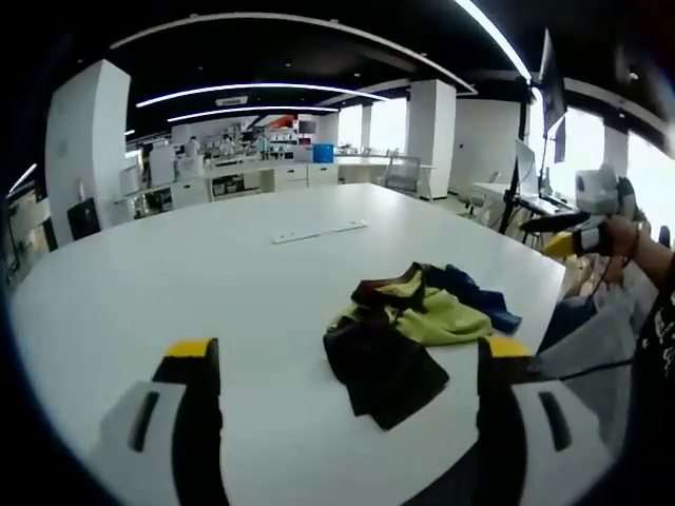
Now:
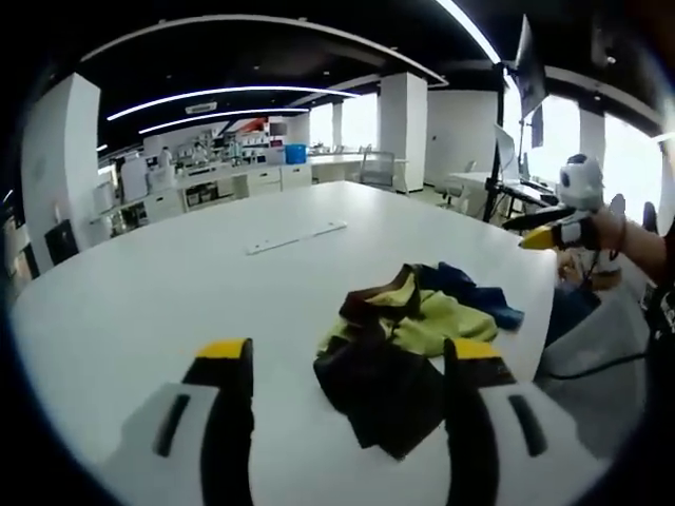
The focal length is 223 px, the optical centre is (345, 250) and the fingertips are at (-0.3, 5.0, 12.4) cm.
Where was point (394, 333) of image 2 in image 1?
[397, 321]
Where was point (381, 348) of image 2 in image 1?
[384, 331]
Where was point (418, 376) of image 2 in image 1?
[414, 360]
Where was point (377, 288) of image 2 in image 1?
[386, 280]
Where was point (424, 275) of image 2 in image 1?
[431, 274]
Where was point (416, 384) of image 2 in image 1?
[412, 366]
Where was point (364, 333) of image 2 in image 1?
[370, 317]
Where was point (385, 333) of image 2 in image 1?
[389, 319]
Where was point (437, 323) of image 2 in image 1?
[437, 316]
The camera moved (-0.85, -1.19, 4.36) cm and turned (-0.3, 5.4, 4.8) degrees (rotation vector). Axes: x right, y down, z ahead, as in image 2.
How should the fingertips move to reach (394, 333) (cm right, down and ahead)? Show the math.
Match in image 1: (397, 321)
Lens distortion: too large to triangulate
Depth ~ 26.9 cm
Right of the camera ~ 6.3 cm
Down from the camera ~ 10.7 cm
From the fingertips = (right, down, depth) - fingertips = (6.3, 10.7, 26.9) - (-0.3, 5.0, 12.4) = (6.6, 5.7, 14.5) cm
Between the fingers? no
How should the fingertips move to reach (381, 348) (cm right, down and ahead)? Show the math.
Match in image 1: (384, 331)
Lens distortion: too large to triangulate
Depth ~ 23.7 cm
Right of the camera ~ 4.1 cm
Down from the camera ~ 11.3 cm
From the fingertips = (right, down, depth) - fingertips = (4.1, 11.3, 23.7) - (-0.3, 5.0, 12.4) = (4.4, 6.3, 11.3) cm
Between the fingers? no
